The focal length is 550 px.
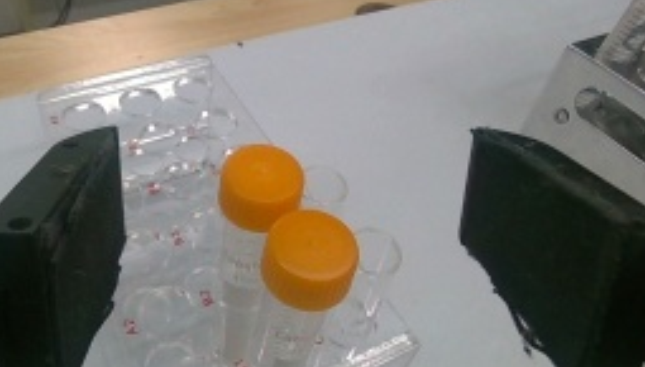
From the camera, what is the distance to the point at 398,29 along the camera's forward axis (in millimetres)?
429

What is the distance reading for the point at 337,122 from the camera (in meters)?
0.341

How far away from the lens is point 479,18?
0.457 metres

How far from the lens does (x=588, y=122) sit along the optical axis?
305mm

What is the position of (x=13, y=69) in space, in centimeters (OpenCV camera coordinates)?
(-21.8, -8.1, 35.8)

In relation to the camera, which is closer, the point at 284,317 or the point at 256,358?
the point at 284,317

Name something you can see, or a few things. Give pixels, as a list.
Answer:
- clear plastic rack [170,148]

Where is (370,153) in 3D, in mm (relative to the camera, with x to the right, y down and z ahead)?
(27, -18, 328)

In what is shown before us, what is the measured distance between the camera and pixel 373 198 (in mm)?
303

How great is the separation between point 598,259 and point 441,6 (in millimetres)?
422

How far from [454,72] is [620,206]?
0.336m

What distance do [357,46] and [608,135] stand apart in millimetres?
174

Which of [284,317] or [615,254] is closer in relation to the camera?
[615,254]

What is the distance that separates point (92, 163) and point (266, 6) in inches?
16.19

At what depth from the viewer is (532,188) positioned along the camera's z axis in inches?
3.53

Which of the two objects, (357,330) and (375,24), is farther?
(375,24)

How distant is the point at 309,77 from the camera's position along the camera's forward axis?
0.369 m

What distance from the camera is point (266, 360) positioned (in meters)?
0.155
